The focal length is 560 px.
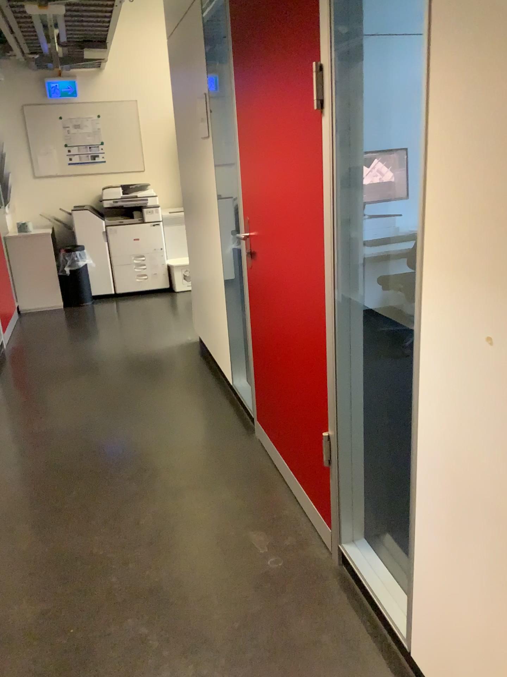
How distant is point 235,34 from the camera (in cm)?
221

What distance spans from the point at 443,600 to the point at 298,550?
840 millimetres

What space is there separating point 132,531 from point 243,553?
1.53ft

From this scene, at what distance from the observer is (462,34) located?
0.96 metres

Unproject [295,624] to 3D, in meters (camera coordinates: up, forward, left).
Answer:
(-0.91, 1.73, -0.13)

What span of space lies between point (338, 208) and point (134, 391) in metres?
2.28

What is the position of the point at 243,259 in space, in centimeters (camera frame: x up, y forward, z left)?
(35, 269, 5)

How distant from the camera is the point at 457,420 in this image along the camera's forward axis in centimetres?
114

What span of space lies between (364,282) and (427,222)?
54 centimetres

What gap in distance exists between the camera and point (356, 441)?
1.81m

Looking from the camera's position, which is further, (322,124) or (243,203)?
(243,203)

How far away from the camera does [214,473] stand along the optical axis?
2.59 metres

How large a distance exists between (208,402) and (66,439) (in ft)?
2.70

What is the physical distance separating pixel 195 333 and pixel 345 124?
3060mm

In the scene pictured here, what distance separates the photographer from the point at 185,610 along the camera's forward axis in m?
1.80

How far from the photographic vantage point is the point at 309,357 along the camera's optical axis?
200 centimetres

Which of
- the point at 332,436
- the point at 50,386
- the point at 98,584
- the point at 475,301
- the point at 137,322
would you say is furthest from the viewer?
the point at 137,322

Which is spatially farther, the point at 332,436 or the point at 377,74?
the point at 332,436

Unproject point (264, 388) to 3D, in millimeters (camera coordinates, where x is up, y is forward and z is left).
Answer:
(-269, 2611, -55)

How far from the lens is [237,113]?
7.57 ft

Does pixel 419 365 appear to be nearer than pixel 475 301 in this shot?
No

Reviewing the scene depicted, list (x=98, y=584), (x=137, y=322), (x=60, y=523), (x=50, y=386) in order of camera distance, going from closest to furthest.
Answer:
(x=98, y=584) → (x=60, y=523) → (x=50, y=386) → (x=137, y=322)

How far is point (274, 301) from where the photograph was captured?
2281mm
